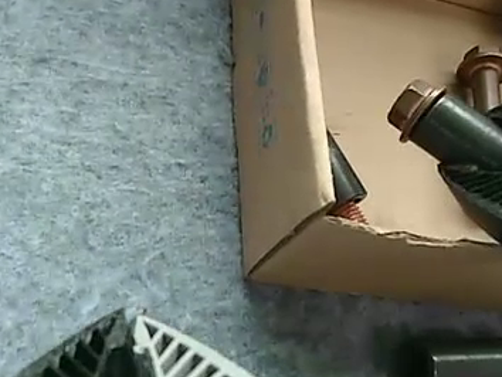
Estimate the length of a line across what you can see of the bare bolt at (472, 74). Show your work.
True span ≈ 1.8 cm
Endpoints: (456, 68), (499, 84)
Span in pixels = √((499 - 456)² + (84 - 68)²) = 46 px
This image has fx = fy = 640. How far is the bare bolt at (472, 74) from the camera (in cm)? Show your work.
Distance from the camera = focal length × true span / span in pixels = 640 × 1.8 / 46 = 25.0 cm
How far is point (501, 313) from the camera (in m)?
0.22
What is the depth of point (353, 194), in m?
0.21
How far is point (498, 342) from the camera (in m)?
0.20
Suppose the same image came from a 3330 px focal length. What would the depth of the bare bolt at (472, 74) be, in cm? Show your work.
Distance from the camera = focal length × true span / span in pixels = 3330 × 1.8 / 46 = 130.3 cm
